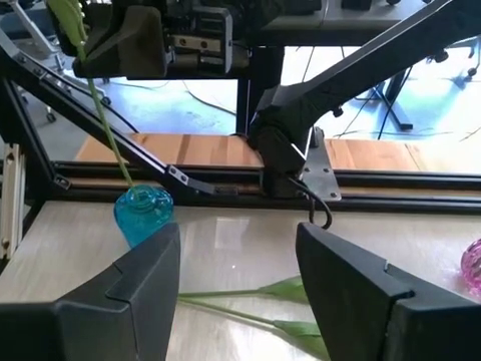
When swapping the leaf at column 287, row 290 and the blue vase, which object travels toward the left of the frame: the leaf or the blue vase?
the leaf

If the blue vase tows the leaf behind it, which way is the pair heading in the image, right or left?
left

